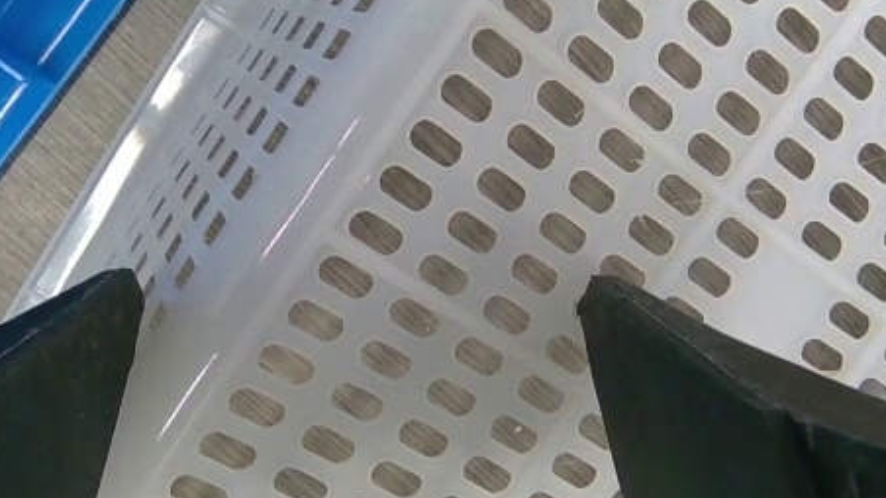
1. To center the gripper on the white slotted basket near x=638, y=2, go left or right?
right
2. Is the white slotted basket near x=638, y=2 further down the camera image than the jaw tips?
No.
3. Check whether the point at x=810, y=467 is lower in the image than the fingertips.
Yes.
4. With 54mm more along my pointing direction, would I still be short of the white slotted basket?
No.
